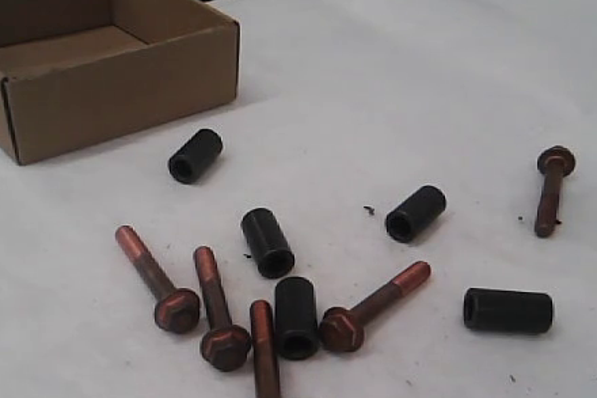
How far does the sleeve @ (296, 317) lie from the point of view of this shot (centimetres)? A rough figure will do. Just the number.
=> 27
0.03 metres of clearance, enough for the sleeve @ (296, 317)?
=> Yep
